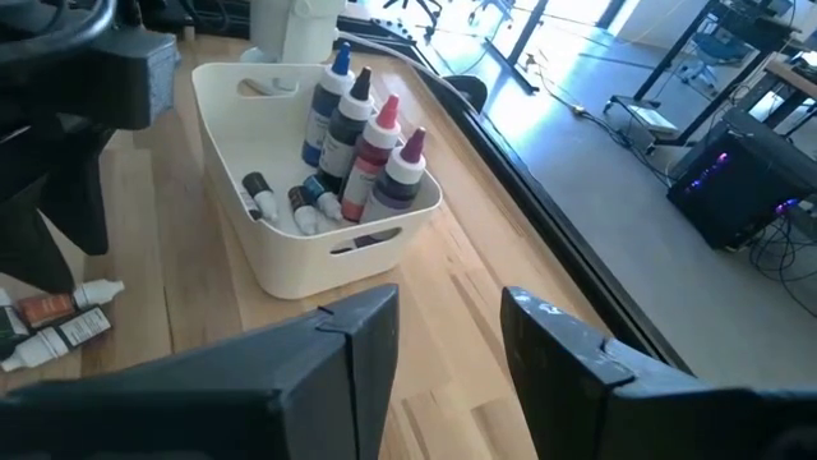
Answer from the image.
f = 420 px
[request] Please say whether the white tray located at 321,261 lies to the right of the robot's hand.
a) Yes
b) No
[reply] b
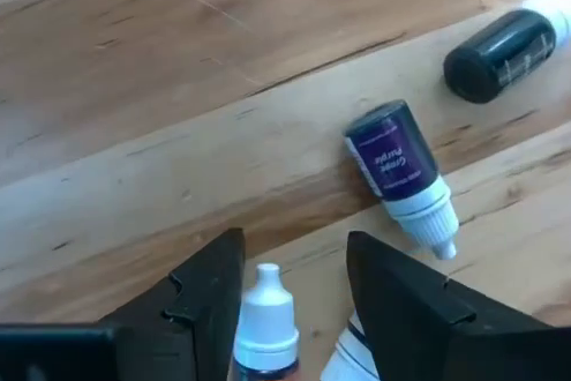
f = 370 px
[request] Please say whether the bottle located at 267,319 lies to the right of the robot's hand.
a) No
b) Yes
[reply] a
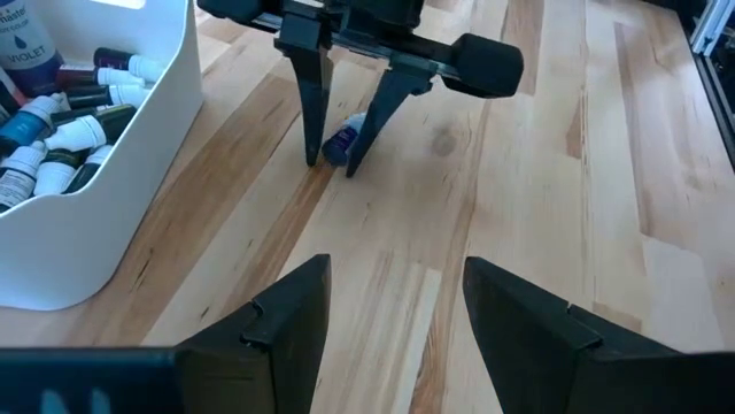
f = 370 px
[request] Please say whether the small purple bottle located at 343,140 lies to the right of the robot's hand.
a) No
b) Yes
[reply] a
